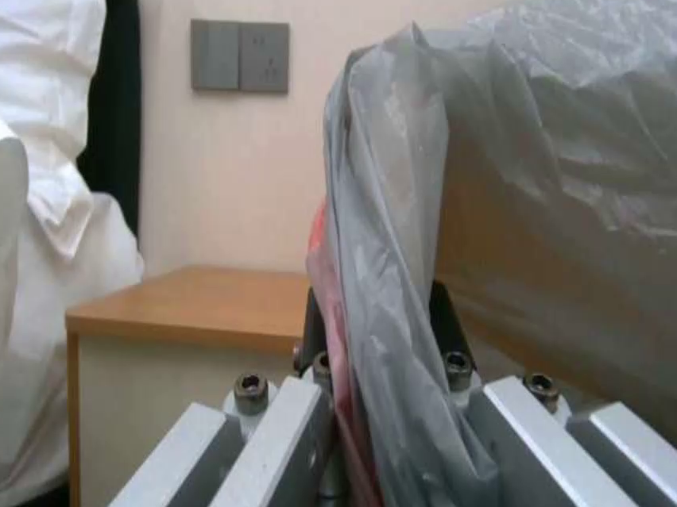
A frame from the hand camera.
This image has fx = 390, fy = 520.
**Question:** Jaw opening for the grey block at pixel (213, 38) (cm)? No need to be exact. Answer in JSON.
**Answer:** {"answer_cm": 8}

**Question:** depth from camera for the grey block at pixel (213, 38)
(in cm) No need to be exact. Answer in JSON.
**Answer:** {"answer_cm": 67}

